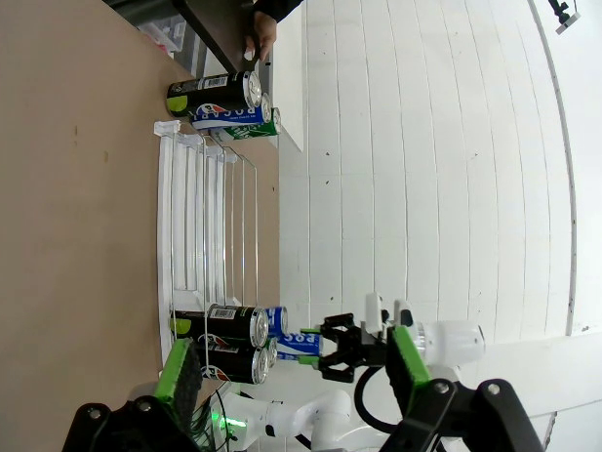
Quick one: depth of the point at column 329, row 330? Close to 25.4 inches.
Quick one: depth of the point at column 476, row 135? Close to 79.3 inches.
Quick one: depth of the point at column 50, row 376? Close to 10.4 inches.
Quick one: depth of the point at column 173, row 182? Close to 19.9 inches.
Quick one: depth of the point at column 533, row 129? Close to 76.6 inches.
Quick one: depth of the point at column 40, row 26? Close to 9.2 inches.
